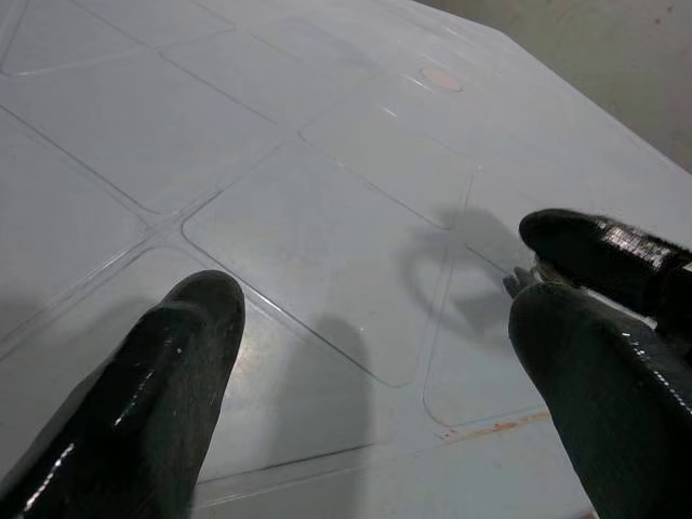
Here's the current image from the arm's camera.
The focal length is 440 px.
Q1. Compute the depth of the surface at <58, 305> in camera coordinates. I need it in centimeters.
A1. 13.2 cm

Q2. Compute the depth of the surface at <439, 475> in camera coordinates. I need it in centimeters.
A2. 13.9 cm

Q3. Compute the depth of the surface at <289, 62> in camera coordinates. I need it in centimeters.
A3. 36.2 cm

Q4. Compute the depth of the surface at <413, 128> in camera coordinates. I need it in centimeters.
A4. 35.0 cm

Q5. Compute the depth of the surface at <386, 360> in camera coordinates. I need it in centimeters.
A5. 16.5 cm

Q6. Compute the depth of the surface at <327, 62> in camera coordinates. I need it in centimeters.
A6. 39.8 cm

